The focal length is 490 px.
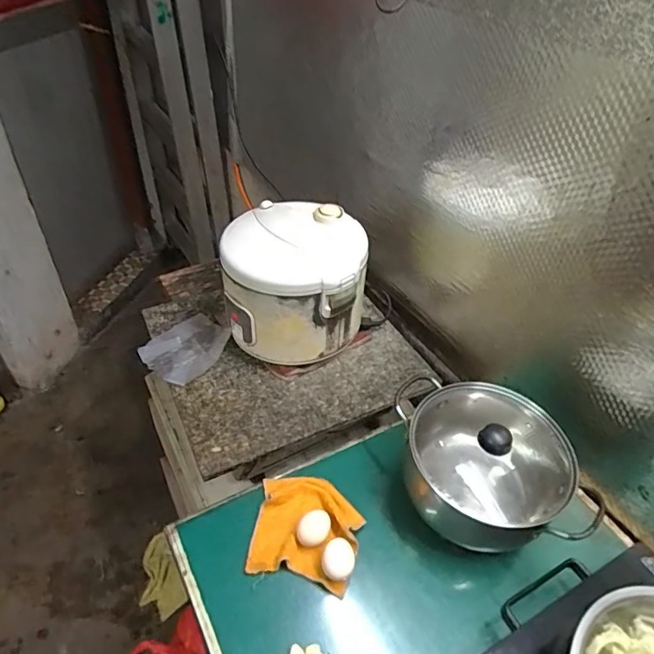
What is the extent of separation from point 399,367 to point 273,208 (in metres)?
0.385

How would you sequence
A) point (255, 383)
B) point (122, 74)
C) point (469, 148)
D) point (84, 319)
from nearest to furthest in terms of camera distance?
1. point (469, 148)
2. point (255, 383)
3. point (122, 74)
4. point (84, 319)

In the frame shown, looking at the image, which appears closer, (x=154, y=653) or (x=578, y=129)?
(x=578, y=129)

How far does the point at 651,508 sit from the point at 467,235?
49.2 cm

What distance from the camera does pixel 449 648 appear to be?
0.606m

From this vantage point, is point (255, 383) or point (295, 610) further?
point (255, 383)

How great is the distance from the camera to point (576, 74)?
1.972 feet

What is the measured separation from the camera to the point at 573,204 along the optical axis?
662 mm

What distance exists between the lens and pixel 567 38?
600 millimetres

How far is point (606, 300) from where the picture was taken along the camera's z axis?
26.16 inches

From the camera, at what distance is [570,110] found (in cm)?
61.5

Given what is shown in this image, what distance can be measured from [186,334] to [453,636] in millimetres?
701

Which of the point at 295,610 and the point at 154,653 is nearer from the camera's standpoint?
the point at 295,610

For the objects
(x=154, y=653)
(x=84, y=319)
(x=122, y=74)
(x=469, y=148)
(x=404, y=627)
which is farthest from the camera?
(x=84, y=319)

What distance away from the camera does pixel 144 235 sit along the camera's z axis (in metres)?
2.224

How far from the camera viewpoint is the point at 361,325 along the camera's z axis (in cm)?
101.7

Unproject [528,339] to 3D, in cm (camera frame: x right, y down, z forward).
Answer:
(33.4, 2.1, 81.7)

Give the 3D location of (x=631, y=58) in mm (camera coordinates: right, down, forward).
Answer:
(336, -296, 547)

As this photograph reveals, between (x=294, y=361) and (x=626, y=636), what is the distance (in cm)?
60.1

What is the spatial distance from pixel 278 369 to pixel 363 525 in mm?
339

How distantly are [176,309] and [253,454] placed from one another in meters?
0.418

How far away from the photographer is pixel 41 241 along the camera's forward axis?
1618mm

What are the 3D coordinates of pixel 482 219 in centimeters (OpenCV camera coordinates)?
(25.2, -17.3, 80.0)
